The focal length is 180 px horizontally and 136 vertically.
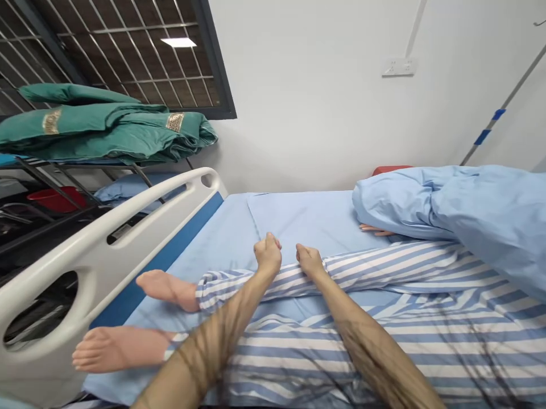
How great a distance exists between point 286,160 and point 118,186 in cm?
118.3

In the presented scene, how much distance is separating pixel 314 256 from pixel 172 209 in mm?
500

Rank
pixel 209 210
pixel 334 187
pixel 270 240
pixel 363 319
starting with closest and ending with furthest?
pixel 363 319
pixel 270 240
pixel 209 210
pixel 334 187

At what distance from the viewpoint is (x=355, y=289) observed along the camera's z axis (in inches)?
17.61

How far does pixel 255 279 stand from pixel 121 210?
1.357 ft

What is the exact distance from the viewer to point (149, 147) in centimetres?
89.0

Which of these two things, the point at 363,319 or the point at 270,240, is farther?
the point at 270,240

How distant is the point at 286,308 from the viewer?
17.38 inches

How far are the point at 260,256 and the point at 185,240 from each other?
44.3cm

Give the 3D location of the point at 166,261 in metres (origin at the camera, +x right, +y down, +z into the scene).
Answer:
(-0.333, 0.238, 0.604)

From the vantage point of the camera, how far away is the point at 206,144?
1239mm

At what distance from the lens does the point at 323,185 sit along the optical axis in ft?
4.104

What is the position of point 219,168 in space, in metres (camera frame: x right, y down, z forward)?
(-0.431, -0.392, 1.530)

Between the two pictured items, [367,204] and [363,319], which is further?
[367,204]

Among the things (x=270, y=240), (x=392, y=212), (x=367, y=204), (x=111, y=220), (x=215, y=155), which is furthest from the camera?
(x=215, y=155)

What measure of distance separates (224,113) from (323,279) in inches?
52.07

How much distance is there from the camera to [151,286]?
16.27 inches

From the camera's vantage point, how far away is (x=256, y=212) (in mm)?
851

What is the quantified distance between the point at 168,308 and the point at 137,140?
91.2 centimetres

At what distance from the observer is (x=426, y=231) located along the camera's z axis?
0.467 meters

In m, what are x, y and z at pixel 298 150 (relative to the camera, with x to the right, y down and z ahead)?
(0.192, -0.513, 1.259)

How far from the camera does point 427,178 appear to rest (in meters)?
0.513

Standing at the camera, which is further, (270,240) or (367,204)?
(367,204)
